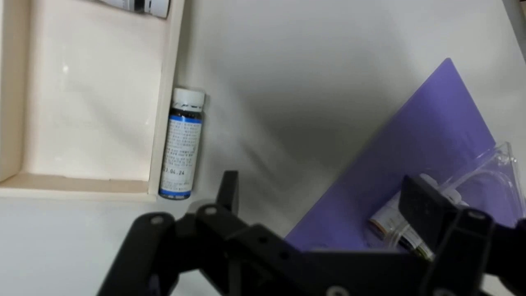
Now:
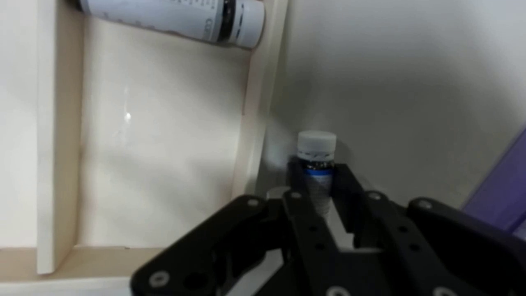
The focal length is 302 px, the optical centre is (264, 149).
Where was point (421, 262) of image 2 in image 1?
on the gripper
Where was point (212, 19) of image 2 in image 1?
out of view
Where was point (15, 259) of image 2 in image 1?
out of view
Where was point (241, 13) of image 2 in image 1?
out of view
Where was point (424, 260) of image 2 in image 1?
on the gripper
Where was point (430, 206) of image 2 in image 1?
on the gripper
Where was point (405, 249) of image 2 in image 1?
on the gripper
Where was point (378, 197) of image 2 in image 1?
on the gripper
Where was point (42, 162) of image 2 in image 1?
out of view
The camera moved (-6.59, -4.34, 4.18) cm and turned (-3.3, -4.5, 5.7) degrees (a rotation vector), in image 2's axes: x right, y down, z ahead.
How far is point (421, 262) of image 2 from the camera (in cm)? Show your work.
In image 1: it moves with the camera, so can't triangulate
Estimated depth ≈ 8.1 cm
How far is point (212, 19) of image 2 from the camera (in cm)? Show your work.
In image 1: out of view, so can't triangulate
Estimated depth ≈ 13.4 cm
